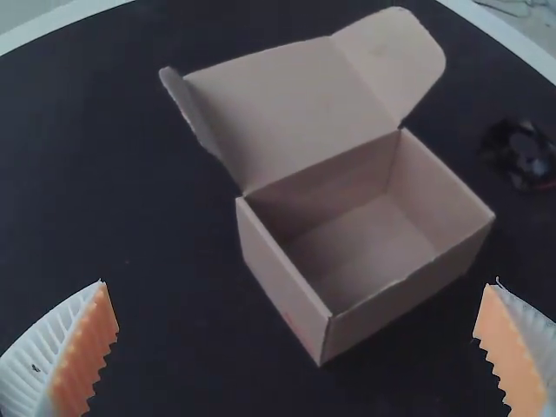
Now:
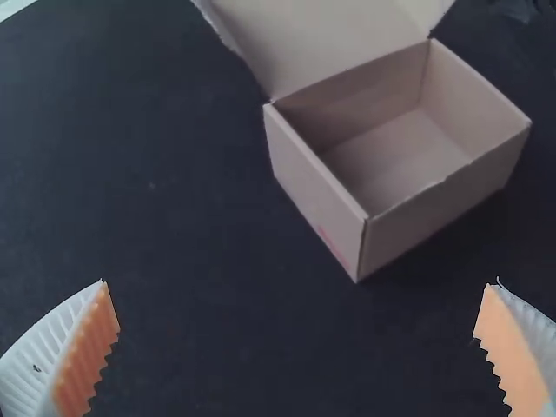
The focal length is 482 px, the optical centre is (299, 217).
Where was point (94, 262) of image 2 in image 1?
hidden
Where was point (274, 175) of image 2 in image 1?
[244, 260]
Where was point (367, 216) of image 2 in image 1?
[330, 315]
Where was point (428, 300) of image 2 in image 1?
[388, 383]
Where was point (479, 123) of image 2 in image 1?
[444, 214]
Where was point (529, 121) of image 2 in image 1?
[493, 215]
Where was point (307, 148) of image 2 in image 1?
[276, 244]
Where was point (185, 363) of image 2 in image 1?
out of view
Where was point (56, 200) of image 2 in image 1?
[36, 268]
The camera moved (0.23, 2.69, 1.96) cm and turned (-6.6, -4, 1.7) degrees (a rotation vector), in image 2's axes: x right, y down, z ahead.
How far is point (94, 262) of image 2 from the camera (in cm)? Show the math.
Same point in image 1: hidden, so can't triangulate
Depth ~ 38.2 cm
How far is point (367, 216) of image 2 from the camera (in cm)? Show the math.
Same point in image 1: (330, 315)
Lens distortion: small
With the camera's turn undone = (330, 315) rotated by (6.6, 4, -1.7) degrees = (365, 257)
Shift in y = 257 - 216 = 41 px
Pixels from centre = 257 - 217 = 40 px
Depth = (focal length * move down - pixels from centre * move ahead) / shift = (482 * 2.69 - 40 * 1.96) / 41 = (1296.58 - 78.4) / 41 = 1218.18 / 41 = 29.7 cm
